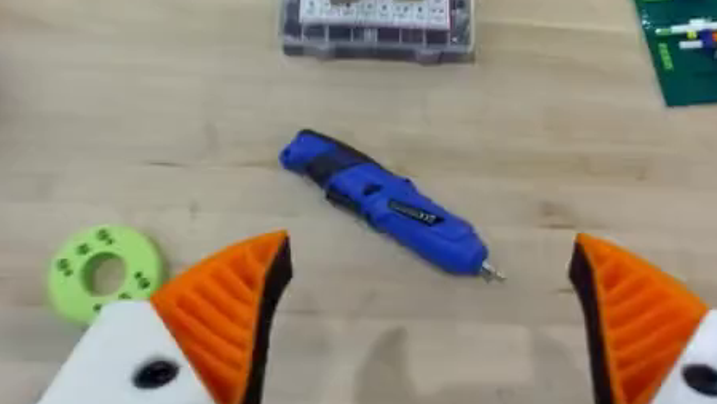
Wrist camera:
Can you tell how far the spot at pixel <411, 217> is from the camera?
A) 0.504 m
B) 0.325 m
A) 0.504 m
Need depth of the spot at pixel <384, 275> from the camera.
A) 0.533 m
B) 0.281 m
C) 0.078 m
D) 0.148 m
A) 0.533 m
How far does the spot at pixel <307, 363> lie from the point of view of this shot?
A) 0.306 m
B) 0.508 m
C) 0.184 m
B) 0.508 m
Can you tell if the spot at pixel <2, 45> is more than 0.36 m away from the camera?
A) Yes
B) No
A) Yes
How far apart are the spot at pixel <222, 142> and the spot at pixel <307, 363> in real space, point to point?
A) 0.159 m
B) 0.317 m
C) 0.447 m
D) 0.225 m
D) 0.225 m
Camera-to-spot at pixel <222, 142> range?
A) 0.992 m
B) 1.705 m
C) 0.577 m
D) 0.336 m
C) 0.577 m
